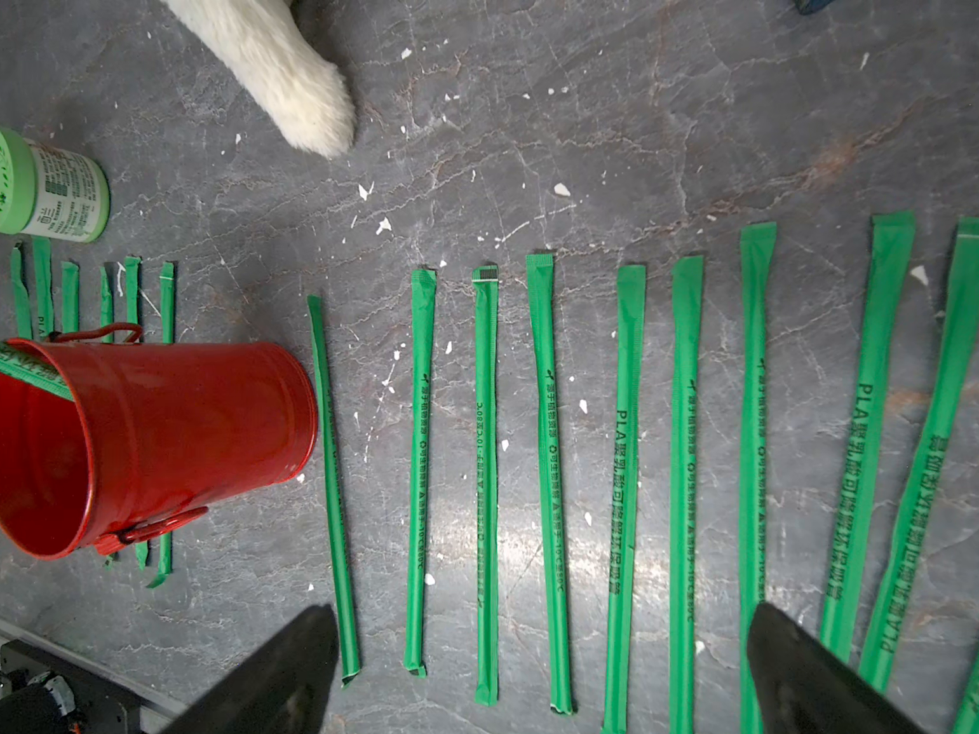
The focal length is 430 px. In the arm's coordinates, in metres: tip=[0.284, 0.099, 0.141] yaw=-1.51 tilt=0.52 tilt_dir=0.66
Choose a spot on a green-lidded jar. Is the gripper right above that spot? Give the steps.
Green-lidded jar: at (47, 199)
Where the gripper would land: (630, 478)
Gap right in the picture ≈ -0.403 m
Gap up in the picture ≈ 0.161 m
Picture right, in the arm's axes = (cos(yaw), sin(yaw)) = (cos(-1.51), sin(-1.51)) = (0.061, -0.998)
Picture up, in the arm's axes = (-sin(yaw), cos(yaw)) = (0.998, 0.061)
Move = gap right × picture right + gap up × picture up = -0.403 × (0.061, -0.998) + 0.161 × (0.998, 0.061) = (0.136, 0.412) m
New position = tip + move = (0.284, 0.099) + (0.136, 0.412) = (0.420, 0.511) m
Length of the move = √(0.136² + 0.412²) = 0.434 m
Lined up (within 0.02 m)? 0.434 ≥ 0.02, so no
